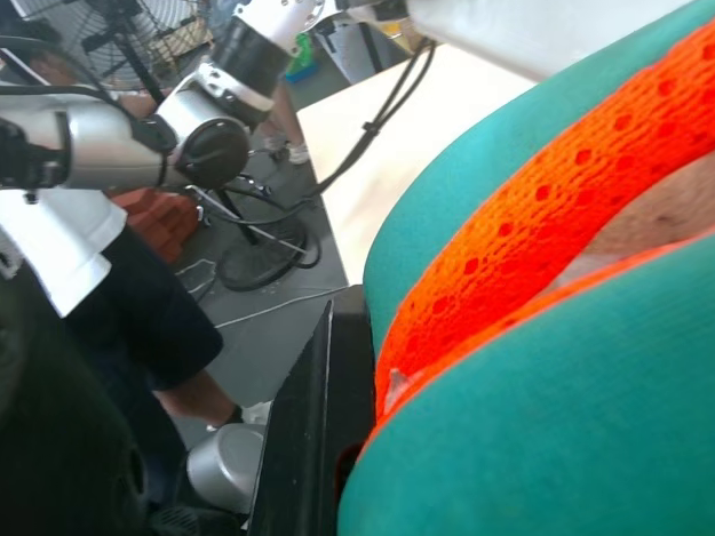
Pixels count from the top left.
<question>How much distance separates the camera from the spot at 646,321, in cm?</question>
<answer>About 4.7 centimeters from the camera.</answer>
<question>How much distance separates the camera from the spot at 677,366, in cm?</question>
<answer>About 4.6 centimeters from the camera.</answer>
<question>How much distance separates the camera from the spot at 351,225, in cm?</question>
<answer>About 44.6 centimeters from the camera.</answer>
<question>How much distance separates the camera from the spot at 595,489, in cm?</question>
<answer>About 4.6 centimeters from the camera.</answer>
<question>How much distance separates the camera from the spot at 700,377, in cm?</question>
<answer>About 4.6 centimeters from the camera.</answer>
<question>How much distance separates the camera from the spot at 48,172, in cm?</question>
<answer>About 28.5 centimeters from the camera.</answer>
